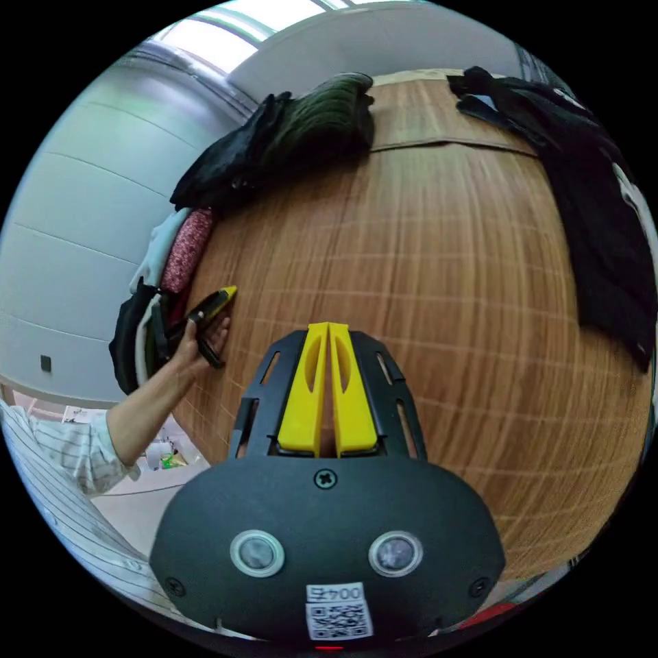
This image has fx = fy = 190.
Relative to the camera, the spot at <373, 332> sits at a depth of 24.0 centimetres.
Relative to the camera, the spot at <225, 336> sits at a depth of 38.7 centimetres.
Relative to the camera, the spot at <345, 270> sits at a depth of 27.8 centimetres.
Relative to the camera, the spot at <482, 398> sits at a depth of 16.3 centimetres.
